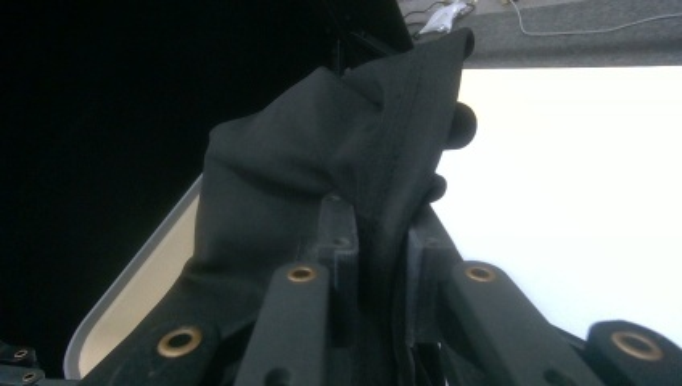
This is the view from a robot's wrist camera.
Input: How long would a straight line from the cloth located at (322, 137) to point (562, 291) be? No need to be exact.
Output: 24 cm
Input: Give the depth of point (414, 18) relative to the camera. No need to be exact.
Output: 182 cm
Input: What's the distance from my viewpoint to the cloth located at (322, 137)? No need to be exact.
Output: 9 cm
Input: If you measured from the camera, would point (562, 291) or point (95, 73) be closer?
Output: Point (562, 291)
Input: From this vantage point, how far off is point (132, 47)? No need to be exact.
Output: 92 cm
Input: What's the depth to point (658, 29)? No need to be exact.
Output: 108 cm
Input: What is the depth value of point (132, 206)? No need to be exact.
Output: 103 cm
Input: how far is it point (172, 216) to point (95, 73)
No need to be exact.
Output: 74 cm
